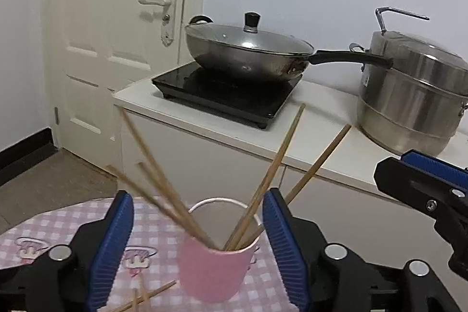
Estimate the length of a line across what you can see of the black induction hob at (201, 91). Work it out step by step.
Actual size ≈ 28.1 cm
Endpoints: (155, 85), (284, 103)
Size in pixels = √((284 − 155)² + (103 − 85)²) = 130 px
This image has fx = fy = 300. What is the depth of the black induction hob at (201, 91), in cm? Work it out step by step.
Distance = focal length × actual size / size in pixels = 300 × 28.1 / 130 = 64.8 cm
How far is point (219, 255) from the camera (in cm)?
26.3
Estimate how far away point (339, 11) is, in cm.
78.9
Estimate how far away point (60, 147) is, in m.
1.761
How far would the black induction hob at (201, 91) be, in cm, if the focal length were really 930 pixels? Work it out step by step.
Distance = focal length × actual size / size in pixels = 930 × 28.1 / 130 = 201.0 cm
